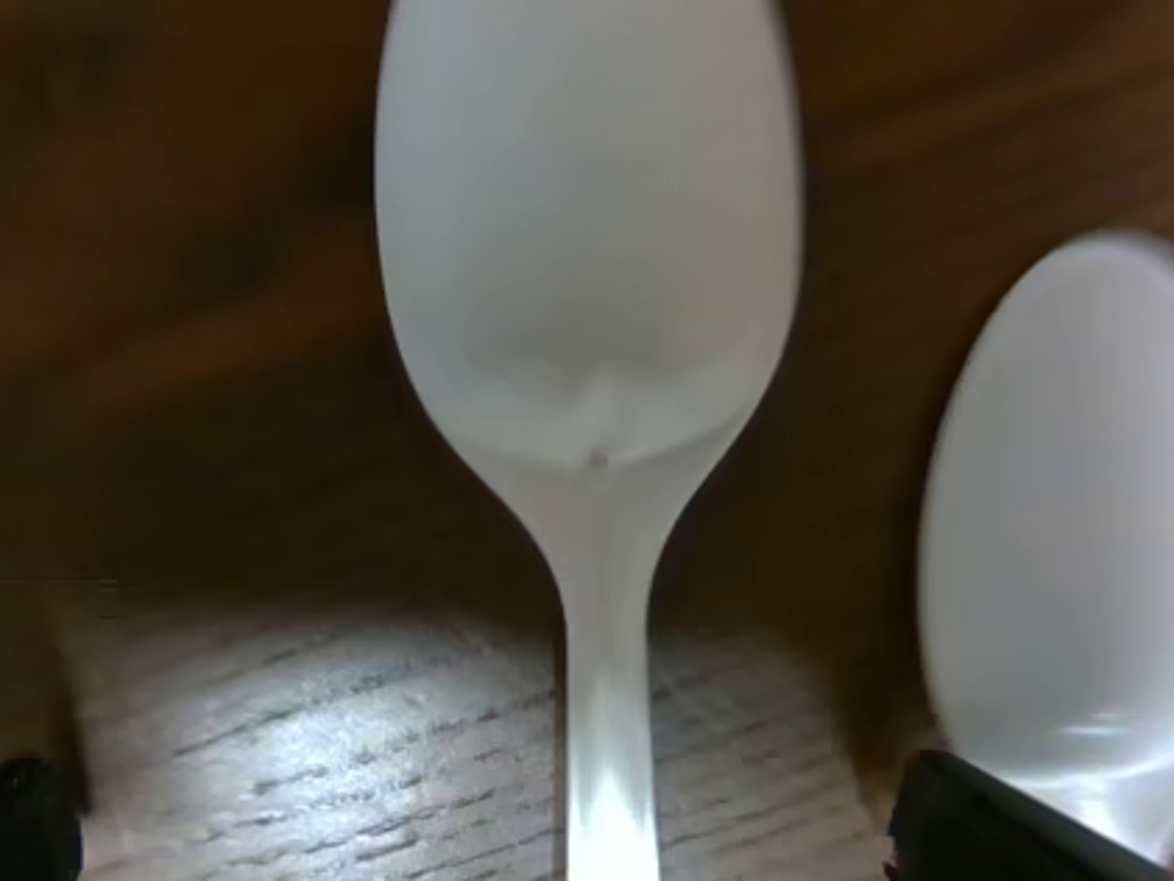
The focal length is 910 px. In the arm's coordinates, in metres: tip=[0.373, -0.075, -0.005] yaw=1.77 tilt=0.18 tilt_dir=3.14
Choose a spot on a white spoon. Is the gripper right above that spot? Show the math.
White spoon: at (589, 207)
Spot straight below the gripper: (462, 794)
Error right in the picture ≈ 0.012 m
Error up in the picture ≈ 0.063 m
Picture right, in the arm's axes = (cos(yaw), sin(yaw)) = (cos(1.77), sin(1.77)) = (-0.198, 0.980)
Picture up, in the arm's axes = (-sin(yaw), cos(yaw)) = (-0.980, -0.198)
Move = error right * picture right + error up * picture up = 0.012 * (-0.198, 0.980) + 0.063 * (-0.980, -0.198) = (-0.064, -0.001) m
Target = tip + move = (0.373, -0.075) + (-0.064, -0.001) = (0.309, -0.076) m
Length of the move = sqrt((-0.064)^2 + (-0.001)^2) = 0.064 m
Lined up (within 0.02 m)? 0.064 >= 0.02, so no
